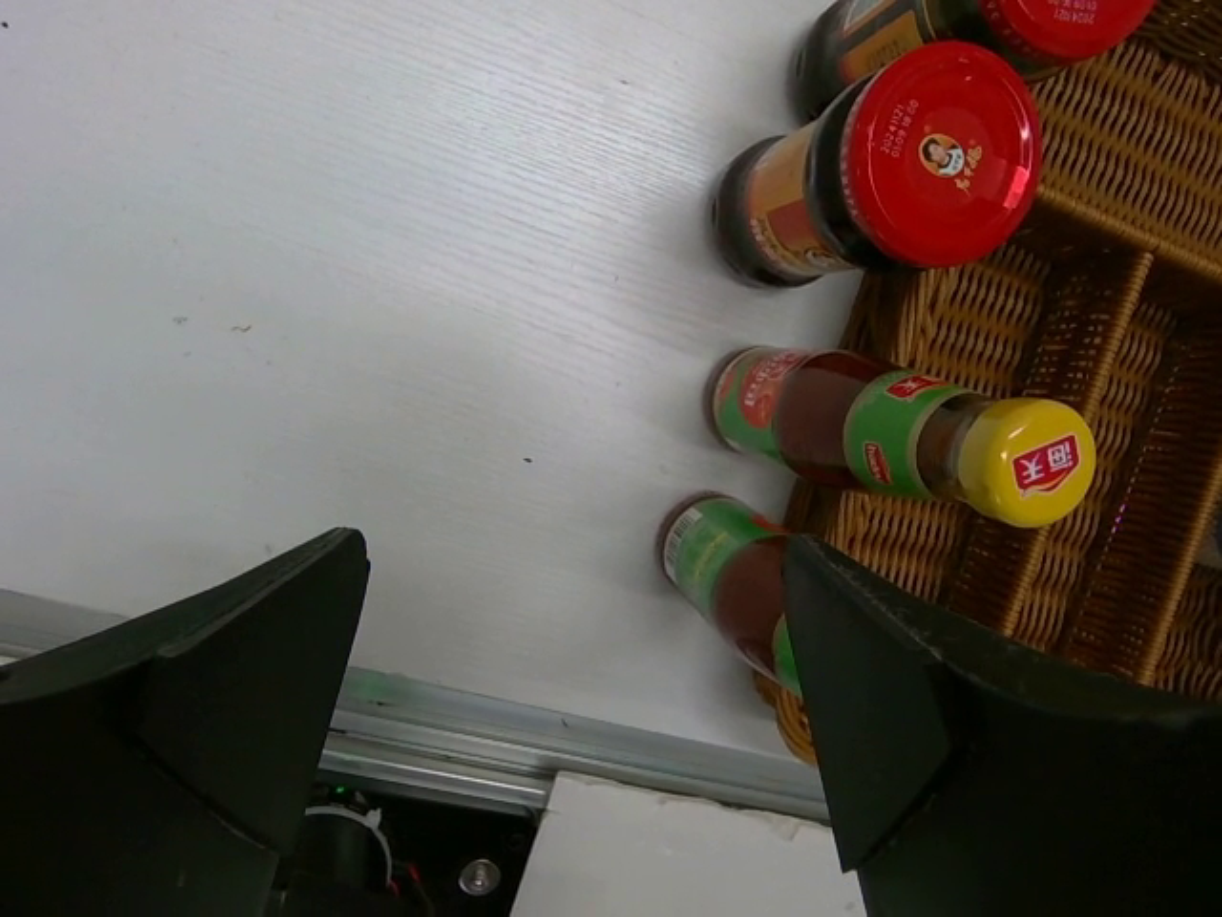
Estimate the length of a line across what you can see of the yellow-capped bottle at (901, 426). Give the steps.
Real span ~ 3.9 cm
Edge pixels: (887, 494), (913, 371)
Apparent span = sqrt((913 - 887)**2 + (494 - 371)**2) = 126 px
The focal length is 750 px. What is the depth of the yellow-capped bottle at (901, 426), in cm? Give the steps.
Depth = focal length * real span / apparent span = 750 * 3.9 / 126 = 23.2 cm
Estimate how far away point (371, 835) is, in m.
0.348
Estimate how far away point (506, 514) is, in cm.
35.6
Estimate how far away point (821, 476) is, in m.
0.270
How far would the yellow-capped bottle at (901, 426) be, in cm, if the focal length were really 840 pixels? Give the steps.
Depth = focal length * real span / apparent span = 840 * 3.9 / 126 = 26.0 cm
